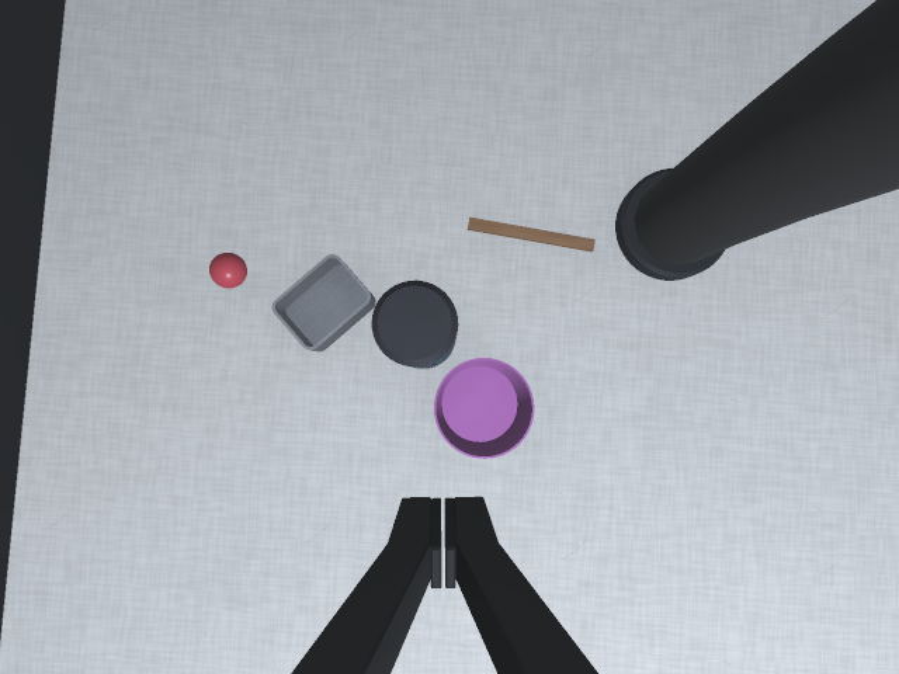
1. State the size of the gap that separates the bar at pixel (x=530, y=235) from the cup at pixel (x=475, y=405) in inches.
4.3 in
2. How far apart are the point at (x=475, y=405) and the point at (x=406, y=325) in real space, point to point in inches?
5.7 in
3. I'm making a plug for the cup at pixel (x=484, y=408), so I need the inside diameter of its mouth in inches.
2.7 in
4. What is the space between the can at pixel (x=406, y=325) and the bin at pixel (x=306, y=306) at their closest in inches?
0.8 in
